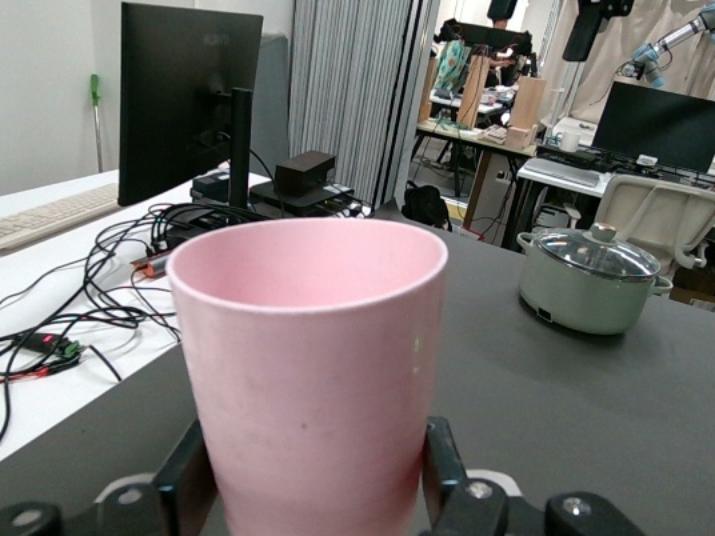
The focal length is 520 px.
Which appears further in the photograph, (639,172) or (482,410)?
(639,172)

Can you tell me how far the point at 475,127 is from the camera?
2.851 meters

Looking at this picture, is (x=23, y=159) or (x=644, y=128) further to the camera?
(x=644, y=128)

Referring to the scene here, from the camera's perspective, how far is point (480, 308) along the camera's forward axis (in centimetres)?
103.9

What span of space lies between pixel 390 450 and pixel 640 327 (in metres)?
1.131

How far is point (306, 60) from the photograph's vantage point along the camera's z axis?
8.455ft

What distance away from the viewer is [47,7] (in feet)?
7.090

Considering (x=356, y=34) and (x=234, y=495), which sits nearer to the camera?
(x=234, y=495)

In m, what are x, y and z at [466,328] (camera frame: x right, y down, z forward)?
(0.201, 0.113, 0.958)

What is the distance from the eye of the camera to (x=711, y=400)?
2.866 feet

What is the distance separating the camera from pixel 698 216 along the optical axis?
1.938 metres

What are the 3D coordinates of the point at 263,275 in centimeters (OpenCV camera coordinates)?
(-2.9, 0.2, 15.7)

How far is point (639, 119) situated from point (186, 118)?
2.287 m

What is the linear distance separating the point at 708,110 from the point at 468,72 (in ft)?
3.789

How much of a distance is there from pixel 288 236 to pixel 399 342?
0.223 feet

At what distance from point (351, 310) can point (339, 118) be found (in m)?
2.631

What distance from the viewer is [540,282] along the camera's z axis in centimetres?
102.5

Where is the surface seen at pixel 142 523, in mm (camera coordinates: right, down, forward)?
(-43, 51, 101)

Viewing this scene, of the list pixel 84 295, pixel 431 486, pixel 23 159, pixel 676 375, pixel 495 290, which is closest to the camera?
pixel 431 486

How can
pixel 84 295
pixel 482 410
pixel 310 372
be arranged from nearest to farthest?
pixel 310 372 → pixel 482 410 → pixel 84 295

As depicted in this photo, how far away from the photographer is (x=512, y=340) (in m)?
0.950

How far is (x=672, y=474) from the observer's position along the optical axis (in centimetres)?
69.7

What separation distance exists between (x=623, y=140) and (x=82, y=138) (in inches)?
103.14
